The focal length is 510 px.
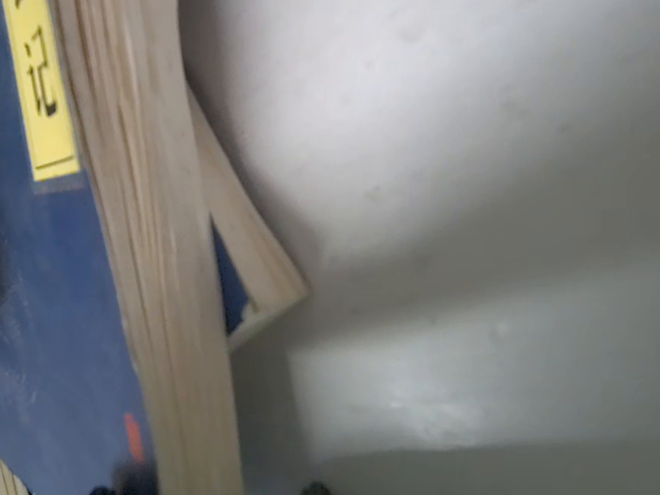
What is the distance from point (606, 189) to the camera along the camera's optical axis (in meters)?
0.066

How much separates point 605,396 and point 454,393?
1.8 cm

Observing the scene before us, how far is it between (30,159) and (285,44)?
55 mm

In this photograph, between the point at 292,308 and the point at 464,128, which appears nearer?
the point at 464,128

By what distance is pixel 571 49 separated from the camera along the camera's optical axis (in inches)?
2.53

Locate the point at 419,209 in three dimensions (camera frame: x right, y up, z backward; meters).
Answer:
(0.012, 0.005, -0.077)

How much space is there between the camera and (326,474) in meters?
0.097

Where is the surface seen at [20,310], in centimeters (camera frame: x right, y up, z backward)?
(-7.6, -1.5, -11.4)

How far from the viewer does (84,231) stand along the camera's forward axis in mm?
80

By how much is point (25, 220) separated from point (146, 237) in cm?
4.6

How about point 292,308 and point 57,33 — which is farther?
point 292,308

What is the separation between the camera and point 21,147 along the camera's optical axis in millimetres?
92

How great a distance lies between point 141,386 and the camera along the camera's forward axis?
0.076 m

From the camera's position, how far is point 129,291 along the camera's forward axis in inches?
2.96

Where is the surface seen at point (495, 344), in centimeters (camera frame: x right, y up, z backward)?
(2.1, -1.2, -7.6)

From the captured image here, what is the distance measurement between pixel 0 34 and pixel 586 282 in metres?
0.105

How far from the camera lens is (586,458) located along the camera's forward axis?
0.073 metres

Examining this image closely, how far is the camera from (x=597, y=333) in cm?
7.0

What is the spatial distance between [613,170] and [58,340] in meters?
0.097
